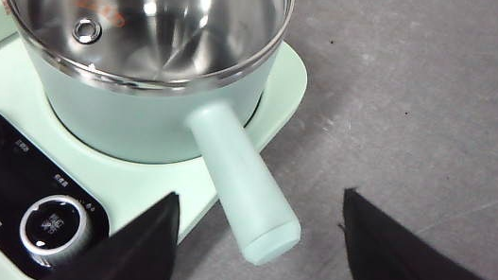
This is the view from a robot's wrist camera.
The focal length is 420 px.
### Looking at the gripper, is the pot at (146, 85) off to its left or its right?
left

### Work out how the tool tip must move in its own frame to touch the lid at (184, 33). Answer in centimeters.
It's 4.4 centimeters to the left, 2.1 centimeters up and 13.6 centimeters forward in the gripper's frame.

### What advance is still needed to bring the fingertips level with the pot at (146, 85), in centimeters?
About 8.7 centimeters along the axis.

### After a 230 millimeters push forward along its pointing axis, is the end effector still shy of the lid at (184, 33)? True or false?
false

